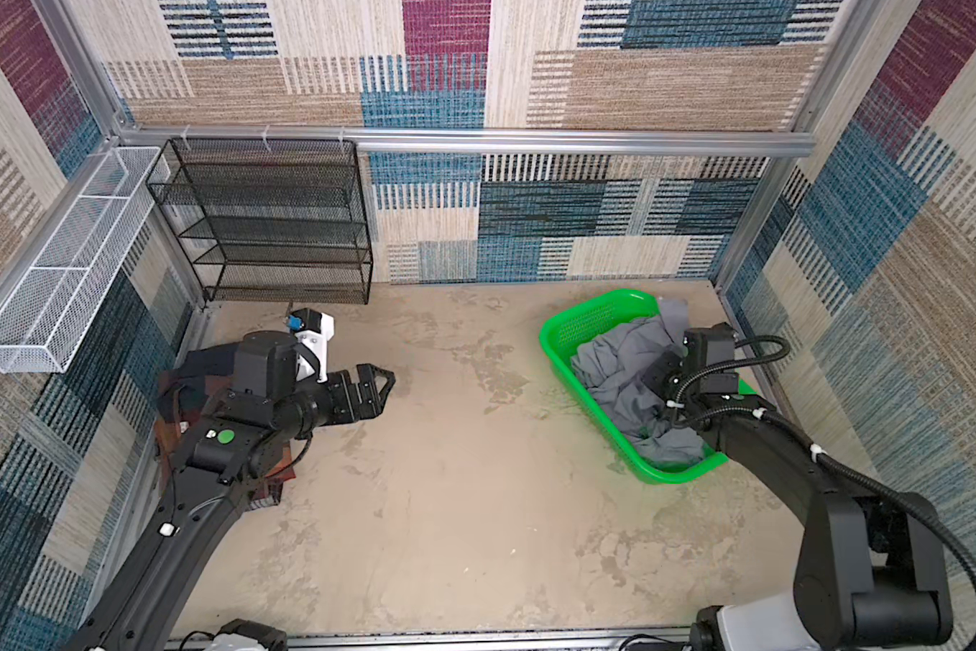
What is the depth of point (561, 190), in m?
1.10
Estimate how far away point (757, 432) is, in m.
0.59
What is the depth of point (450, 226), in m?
1.16
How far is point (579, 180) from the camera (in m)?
1.08
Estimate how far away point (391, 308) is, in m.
1.20
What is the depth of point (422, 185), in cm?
108.2
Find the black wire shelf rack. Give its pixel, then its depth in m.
(305, 237), 1.168 m
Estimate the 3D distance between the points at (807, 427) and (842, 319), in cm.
21.6
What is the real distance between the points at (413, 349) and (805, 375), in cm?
74.2
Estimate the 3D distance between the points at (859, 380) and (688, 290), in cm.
43.0
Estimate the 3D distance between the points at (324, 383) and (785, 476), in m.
0.51
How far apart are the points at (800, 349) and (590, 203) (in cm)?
48.2
